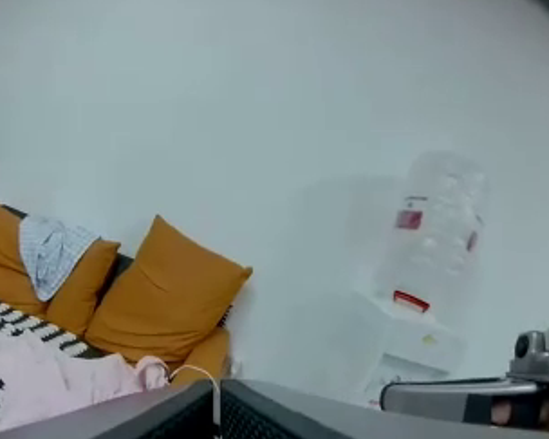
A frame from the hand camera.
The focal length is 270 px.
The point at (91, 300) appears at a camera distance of 74.7 cm.
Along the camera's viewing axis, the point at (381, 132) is 100.3 cm out.
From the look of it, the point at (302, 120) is 98.7 cm from the camera.
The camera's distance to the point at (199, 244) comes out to 86.4 cm.
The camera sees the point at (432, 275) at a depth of 73.9 cm.
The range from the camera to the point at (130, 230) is 94.1 cm.
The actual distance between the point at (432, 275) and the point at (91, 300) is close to 106.2 cm.
